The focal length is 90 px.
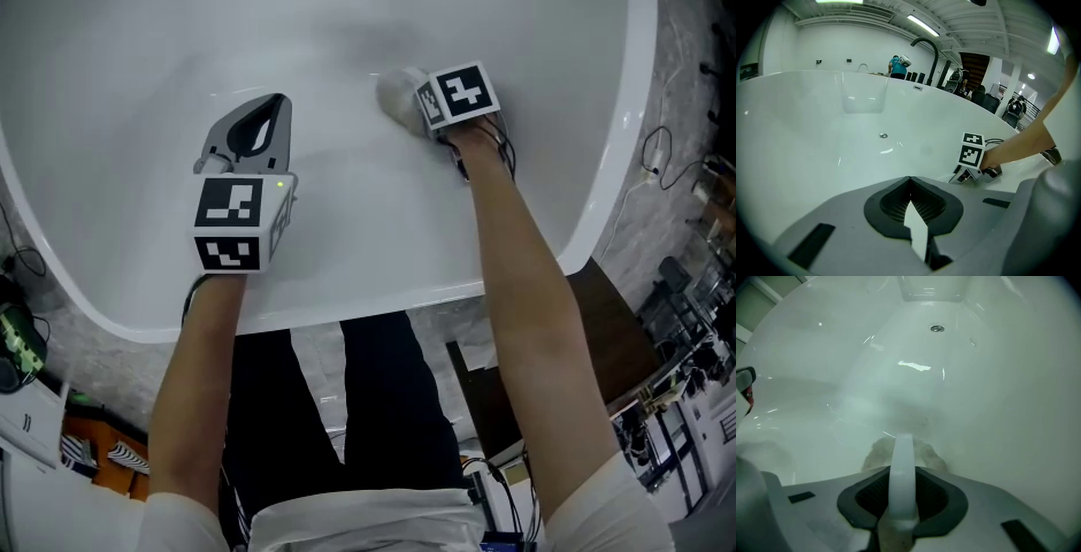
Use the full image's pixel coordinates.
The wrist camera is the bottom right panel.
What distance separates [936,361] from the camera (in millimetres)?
311

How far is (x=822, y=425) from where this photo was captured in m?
0.30

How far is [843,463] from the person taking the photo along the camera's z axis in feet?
0.91

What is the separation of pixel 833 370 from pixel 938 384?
46.6 centimetres

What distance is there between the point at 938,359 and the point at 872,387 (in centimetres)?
26.4

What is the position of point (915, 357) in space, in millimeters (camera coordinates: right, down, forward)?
(28, -219, 334)

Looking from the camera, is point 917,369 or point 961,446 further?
point 917,369

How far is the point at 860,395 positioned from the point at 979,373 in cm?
43.7

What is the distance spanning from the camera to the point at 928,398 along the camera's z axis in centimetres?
27.9

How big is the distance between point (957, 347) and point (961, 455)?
15.13 inches

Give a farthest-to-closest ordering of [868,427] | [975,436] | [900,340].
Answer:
1. [900,340]
2. [868,427]
3. [975,436]

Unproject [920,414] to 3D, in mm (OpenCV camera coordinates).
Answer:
(35, 1, 271)

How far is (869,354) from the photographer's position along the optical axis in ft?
1.31

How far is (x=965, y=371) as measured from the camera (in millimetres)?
278

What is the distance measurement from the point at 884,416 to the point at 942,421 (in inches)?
7.00

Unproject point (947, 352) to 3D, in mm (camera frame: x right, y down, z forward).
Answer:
(146, -232, 311)

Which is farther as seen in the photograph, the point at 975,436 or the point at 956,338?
the point at 956,338

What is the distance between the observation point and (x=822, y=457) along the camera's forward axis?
0.938 feet

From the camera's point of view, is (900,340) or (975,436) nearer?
(975,436)

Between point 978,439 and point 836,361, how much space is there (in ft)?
2.13

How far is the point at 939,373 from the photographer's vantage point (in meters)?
0.29

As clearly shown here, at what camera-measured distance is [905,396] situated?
29.8 cm

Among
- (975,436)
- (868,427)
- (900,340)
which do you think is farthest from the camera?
(900,340)
